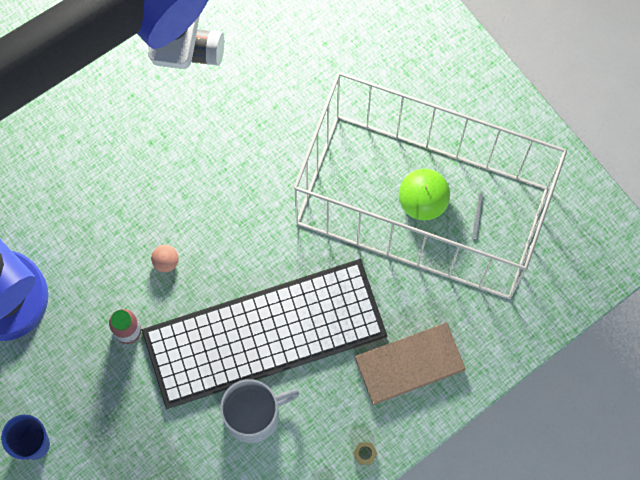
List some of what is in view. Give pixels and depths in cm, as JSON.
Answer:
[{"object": "cup", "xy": [25, 438], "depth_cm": 247.4}, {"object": "mug", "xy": [252, 410], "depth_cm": 248.4}]

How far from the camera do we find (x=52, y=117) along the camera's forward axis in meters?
2.603

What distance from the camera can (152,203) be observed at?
256.8 cm

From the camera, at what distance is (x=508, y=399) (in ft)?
10.713

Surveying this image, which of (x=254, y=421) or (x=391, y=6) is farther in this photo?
(x=391, y=6)

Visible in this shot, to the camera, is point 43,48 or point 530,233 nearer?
point 43,48

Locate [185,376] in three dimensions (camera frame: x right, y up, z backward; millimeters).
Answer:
(-206, -209, -2484)

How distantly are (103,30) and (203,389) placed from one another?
720mm

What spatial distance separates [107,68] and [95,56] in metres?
0.669

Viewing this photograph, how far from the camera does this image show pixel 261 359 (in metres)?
2.493

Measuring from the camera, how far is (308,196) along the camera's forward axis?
100.98 inches

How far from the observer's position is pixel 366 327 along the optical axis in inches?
98.62

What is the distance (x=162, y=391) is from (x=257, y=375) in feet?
0.483

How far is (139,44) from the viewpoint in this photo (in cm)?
263.3

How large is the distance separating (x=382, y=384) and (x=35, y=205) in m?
0.618

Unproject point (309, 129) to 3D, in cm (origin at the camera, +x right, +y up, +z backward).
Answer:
(-1.7, 17.7, -259.8)

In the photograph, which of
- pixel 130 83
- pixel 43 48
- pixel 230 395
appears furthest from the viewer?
pixel 130 83

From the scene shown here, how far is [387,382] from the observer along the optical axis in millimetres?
2477
